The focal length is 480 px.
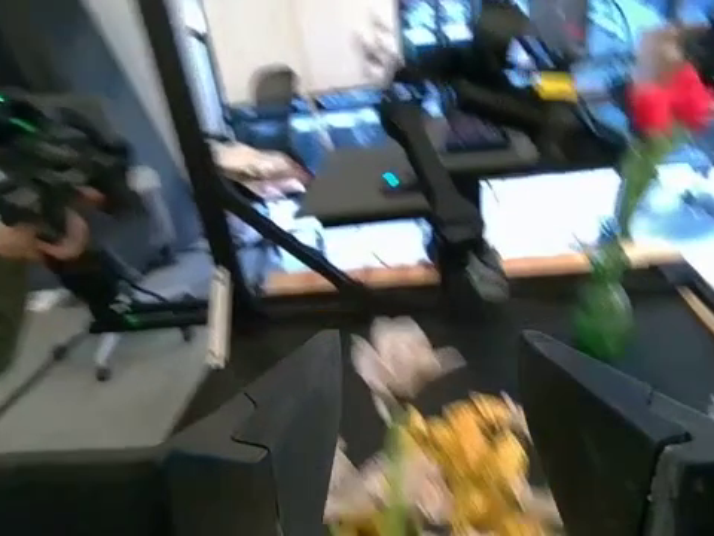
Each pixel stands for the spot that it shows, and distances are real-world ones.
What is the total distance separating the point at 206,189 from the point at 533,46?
47.9cm

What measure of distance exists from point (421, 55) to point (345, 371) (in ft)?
1.45

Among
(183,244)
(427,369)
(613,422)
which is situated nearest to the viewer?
(613,422)

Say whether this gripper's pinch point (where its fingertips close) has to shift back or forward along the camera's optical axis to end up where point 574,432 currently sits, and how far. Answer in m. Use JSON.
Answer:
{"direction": "back", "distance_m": 0.030}

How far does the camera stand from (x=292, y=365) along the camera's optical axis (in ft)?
0.28

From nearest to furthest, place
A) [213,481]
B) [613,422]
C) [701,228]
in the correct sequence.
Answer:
[213,481] < [613,422] < [701,228]

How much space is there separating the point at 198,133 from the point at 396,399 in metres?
0.45

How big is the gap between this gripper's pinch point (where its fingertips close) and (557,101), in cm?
51.4

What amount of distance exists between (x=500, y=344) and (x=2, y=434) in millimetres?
2143

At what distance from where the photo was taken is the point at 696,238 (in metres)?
2.70

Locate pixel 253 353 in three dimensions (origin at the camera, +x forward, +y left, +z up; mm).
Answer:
(746, 154, -130)

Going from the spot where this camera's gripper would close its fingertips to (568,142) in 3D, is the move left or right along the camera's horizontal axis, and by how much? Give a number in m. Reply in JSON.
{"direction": "right", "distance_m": 0.212}

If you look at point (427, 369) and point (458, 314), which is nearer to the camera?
point (427, 369)

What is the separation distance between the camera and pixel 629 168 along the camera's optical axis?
544mm

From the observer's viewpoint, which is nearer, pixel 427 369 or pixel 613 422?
pixel 613 422

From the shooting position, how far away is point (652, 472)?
5.9 cm

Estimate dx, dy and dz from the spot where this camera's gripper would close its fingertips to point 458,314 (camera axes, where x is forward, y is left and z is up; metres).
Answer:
(0.649, -0.144, -0.056)

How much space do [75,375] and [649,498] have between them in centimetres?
260.6

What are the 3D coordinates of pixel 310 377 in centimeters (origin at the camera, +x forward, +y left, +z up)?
(8.0, 0.8, -1.8)

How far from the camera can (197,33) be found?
3.05 m

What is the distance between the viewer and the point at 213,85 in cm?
315.8

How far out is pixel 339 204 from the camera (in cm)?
111.2

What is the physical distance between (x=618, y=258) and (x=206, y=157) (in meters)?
0.57

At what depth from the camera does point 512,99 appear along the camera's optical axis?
541mm

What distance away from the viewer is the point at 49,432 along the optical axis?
1941 mm

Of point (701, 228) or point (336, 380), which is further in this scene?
point (701, 228)

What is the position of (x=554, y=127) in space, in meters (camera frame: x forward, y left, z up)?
(0.517, -0.218, 0.155)
